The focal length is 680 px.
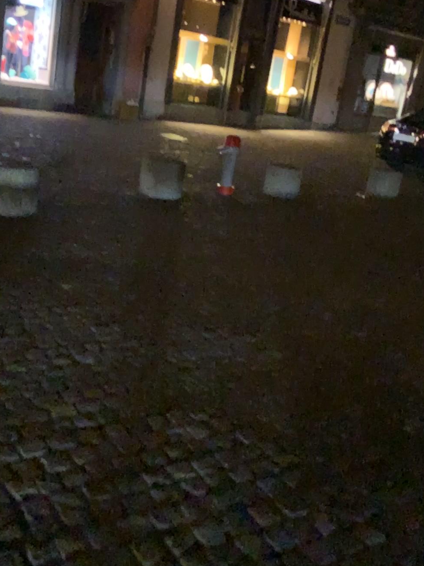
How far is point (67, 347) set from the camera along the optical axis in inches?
127

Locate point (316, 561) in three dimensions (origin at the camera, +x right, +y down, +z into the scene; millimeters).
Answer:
(300, 793, 2018)

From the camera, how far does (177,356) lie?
330 cm

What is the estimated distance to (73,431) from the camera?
8.27ft

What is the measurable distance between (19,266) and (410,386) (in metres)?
2.38

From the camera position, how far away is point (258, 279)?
4.73 m

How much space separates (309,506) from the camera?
2.28 meters

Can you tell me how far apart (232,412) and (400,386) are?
37.9 inches

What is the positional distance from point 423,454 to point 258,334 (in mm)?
1238

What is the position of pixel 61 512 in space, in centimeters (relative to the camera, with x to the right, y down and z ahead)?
(-44, 67, 208)

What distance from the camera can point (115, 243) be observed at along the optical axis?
16.3 feet

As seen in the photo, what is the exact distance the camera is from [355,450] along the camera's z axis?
2.67 m

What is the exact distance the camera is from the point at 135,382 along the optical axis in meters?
2.97

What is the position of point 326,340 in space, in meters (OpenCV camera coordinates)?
(0.63, 0.32, 3.79)

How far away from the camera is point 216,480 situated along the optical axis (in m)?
2.35
